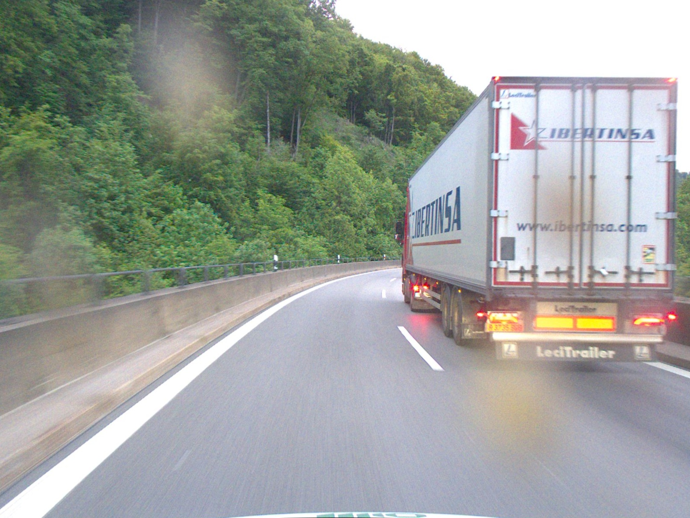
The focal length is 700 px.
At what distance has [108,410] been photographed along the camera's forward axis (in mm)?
6556

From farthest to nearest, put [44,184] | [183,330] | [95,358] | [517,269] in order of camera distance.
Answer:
[44,184] > [183,330] > [517,269] > [95,358]

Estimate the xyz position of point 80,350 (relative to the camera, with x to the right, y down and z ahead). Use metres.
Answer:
(-2.98, 0.98, 7.82)

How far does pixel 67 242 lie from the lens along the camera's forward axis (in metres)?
63.4

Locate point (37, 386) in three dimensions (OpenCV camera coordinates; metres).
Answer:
(-2.92, 1.15, 6.58)

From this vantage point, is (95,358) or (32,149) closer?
(95,358)

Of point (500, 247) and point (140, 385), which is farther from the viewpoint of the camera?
point (500, 247)

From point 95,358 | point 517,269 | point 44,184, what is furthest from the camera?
point 44,184

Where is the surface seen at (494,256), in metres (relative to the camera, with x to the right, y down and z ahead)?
(2.02, -0.04, 9.42)

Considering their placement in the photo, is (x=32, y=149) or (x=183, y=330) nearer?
(x=183, y=330)

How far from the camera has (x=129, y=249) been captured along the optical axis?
68.1m

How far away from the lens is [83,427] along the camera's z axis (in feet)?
19.2

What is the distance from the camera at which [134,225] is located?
241 ft

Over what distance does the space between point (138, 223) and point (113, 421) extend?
231 feet

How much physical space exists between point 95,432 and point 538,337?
5.71 m

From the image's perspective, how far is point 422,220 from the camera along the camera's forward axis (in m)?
18.4

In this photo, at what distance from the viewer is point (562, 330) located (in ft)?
29.9

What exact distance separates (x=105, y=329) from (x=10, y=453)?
3.96m

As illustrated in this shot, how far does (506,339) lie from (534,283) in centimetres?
79

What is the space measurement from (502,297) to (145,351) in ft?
16.7

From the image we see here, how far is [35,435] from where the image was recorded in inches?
208

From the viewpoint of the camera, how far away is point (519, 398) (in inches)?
309

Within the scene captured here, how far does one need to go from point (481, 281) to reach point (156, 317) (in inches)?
204
